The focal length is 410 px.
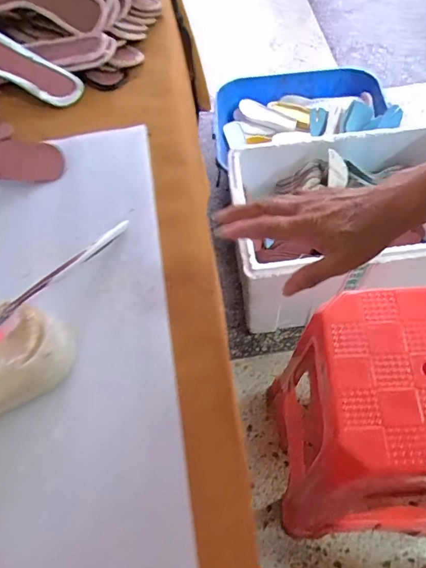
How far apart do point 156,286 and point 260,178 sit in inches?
32.66

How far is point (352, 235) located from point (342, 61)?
1.556 metres

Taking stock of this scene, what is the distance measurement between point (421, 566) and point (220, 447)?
32.06 inches

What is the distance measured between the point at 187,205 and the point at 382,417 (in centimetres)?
36.5

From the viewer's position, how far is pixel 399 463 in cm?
47.4

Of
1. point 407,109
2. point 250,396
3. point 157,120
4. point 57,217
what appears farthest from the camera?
point 407,109

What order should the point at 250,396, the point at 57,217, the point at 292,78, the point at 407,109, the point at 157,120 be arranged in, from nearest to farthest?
the point at 57,217 < the point at 157,120 < the point at 250,396 < the point at 292,78 < the point at 407,109

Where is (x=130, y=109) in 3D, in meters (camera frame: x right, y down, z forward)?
(-0.105, -0.217, 0.567)

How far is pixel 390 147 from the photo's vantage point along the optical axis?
1.106 metres

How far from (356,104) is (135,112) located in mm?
908

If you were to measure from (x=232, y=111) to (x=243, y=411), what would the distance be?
3.099ft

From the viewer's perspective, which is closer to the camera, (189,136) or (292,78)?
(189,136)

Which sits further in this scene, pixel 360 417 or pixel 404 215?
pixel 360 417

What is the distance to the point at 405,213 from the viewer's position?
336 millimetres

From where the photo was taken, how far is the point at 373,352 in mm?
564

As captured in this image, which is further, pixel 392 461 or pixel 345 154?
pixel 345 154

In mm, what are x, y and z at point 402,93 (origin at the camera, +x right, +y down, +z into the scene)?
(703, -684, 1597)

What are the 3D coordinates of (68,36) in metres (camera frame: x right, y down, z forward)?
(-0.194, -0.328, 0.620)

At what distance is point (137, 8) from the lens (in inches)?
25.39

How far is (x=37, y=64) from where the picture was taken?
0.596m

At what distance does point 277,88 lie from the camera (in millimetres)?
1395

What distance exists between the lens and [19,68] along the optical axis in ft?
1.939

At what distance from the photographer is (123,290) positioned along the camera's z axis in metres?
0.407
